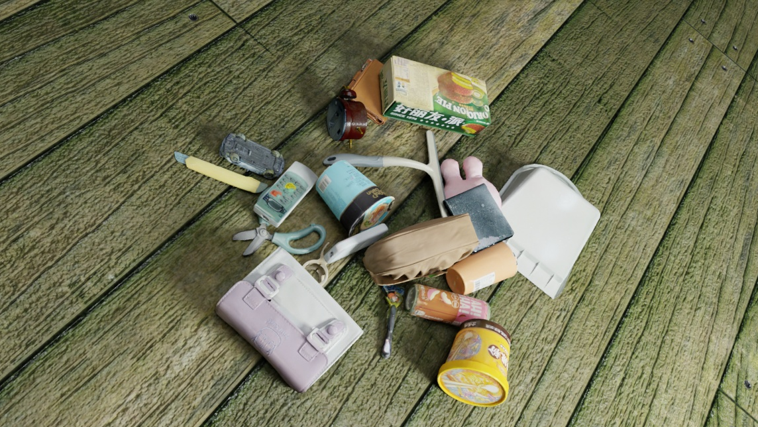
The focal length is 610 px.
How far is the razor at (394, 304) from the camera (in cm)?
107.9
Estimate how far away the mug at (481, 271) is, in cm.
115.5
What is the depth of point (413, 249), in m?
1.036
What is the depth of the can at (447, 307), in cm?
110.6
